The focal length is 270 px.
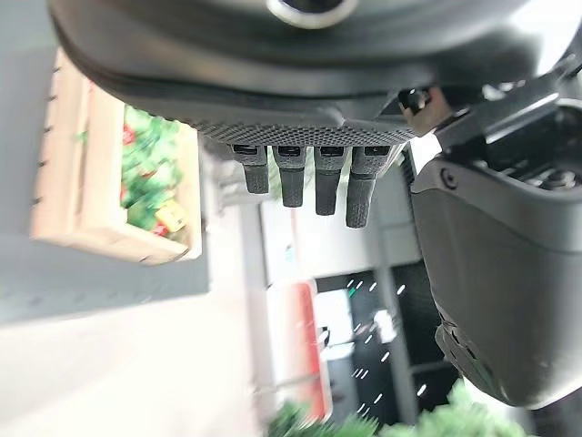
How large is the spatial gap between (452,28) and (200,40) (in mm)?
38

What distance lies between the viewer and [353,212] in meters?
0.167

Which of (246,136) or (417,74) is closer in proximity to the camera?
(417,74)

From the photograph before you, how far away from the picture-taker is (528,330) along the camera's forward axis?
0.062 metres

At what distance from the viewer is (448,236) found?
7.1 cm

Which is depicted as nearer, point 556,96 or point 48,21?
point 556,96

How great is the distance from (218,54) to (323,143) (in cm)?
5.3

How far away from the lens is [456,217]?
66mm

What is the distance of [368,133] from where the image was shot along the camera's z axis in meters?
0.080

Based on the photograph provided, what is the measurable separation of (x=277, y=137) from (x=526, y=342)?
87 mm

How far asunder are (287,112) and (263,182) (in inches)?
4.14

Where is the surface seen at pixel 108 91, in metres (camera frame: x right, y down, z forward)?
(-0.040, -0.028, 0.056)

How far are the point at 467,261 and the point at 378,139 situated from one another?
42mm

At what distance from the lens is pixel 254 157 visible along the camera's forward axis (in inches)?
5.20

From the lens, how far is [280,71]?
48 mm

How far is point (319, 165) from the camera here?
0.459 ft

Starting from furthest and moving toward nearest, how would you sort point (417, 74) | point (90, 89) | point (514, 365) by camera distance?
point (90, 89), point (514, 365), point (417, 74)

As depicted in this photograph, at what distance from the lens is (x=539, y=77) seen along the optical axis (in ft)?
0.166

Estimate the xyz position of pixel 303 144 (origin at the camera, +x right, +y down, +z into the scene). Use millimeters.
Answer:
(-1, -30, 98)

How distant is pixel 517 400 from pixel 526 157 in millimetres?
61

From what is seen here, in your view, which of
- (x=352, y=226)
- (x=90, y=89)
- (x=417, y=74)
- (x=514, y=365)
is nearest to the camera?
(x=417, y=74)

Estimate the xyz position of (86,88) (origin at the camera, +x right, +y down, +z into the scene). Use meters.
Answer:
(-0.398, -0.254, 0.502)

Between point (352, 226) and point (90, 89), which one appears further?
point (90, 89)
